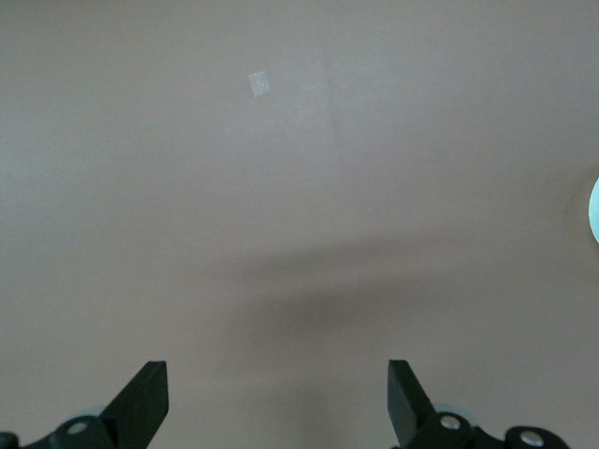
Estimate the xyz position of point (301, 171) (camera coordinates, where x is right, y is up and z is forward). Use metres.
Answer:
(0.003, 0.075, 0.534)

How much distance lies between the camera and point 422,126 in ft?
1.676

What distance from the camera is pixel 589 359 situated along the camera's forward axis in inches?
21.72

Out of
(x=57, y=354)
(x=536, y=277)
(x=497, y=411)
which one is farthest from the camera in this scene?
(x=57, y=354)

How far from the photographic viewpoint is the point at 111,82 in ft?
1.740

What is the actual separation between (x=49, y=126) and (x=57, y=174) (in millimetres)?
70

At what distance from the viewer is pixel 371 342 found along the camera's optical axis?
57.1 centimetres

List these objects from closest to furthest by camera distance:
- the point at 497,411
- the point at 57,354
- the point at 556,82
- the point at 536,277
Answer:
1. the point at 556,82
2. the point at 536,277
3. the point at 497,411
4. the point at 57,354

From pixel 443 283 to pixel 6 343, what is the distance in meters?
0.713

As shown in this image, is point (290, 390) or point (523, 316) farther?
point (290, 390)

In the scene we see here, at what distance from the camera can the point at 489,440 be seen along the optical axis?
0.102 m

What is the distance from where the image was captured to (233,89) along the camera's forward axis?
52.0cm

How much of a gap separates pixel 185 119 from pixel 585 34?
0.539m

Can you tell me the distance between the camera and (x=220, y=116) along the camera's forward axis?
0.528m

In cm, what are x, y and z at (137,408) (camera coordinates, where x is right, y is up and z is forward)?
(-5.4, -6.1, 12.3)

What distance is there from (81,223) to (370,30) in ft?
1.655

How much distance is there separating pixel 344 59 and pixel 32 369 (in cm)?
70.0

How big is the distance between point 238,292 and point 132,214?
0.645 ft

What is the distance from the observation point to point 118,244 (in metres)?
0.574

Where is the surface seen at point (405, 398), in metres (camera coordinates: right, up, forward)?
(0.035, -0.057, 0.122)

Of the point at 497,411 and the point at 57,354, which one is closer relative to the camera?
the point at 497,411

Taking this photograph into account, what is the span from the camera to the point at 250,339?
58.6 cm

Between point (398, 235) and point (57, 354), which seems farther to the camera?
point (57, 354)
